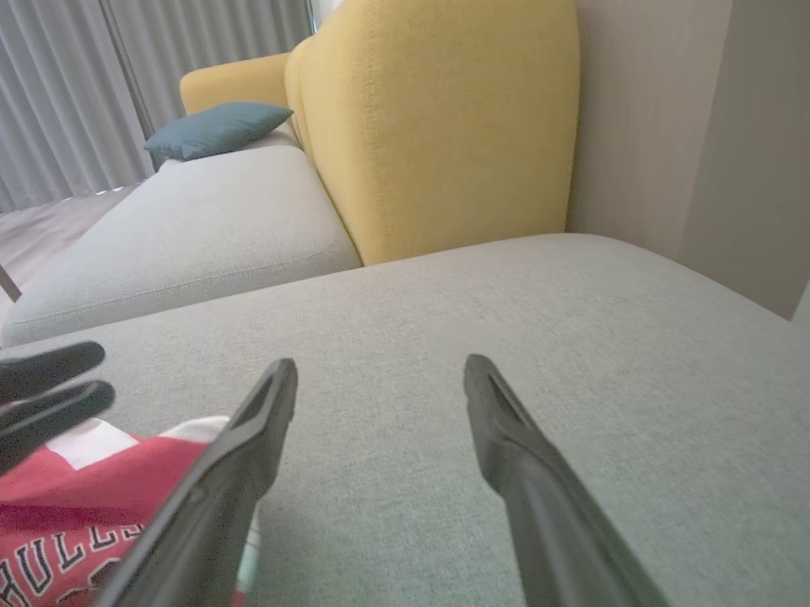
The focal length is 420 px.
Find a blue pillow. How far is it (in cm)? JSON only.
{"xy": [214, 131], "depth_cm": 153.1}
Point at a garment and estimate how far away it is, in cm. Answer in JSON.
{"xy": [26, 546], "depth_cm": 16.3}
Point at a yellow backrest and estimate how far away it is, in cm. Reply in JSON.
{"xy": [431, 83], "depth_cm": 48.5}
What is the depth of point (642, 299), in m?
0.340
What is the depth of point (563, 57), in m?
0.502
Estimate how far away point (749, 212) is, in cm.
47.0
